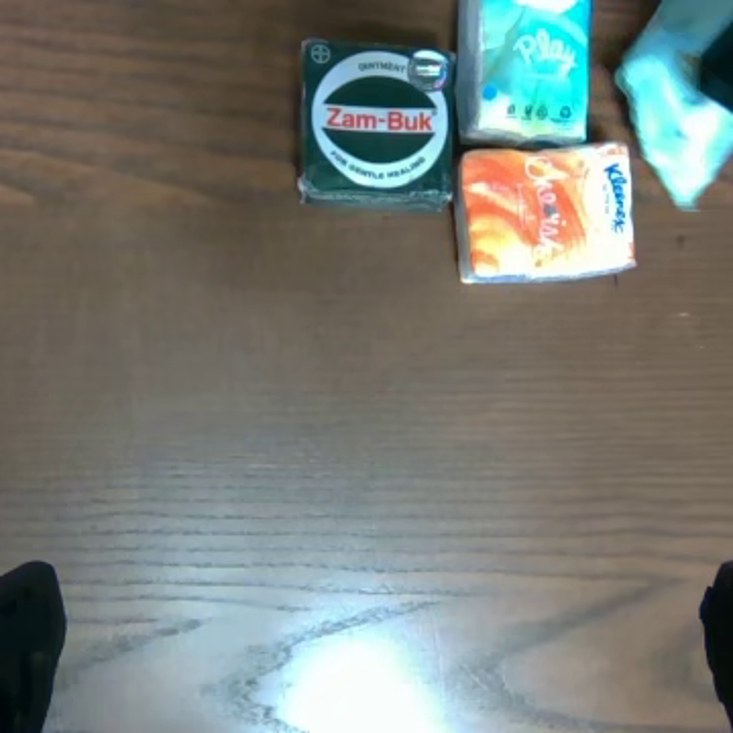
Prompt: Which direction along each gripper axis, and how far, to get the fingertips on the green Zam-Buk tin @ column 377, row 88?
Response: left by 0.1 centimeters / up by 5.6 centimeters / forward by 22.1 centimeters

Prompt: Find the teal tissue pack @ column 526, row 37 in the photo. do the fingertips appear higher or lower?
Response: lower

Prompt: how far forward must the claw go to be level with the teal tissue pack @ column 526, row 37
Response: about 22.9 centimeters

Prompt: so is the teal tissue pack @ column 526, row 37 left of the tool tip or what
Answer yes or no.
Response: no

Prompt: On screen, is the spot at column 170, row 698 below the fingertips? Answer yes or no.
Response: yes

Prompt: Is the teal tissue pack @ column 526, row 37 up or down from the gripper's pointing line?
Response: up

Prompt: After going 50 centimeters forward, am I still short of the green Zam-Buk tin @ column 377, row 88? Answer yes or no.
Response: no

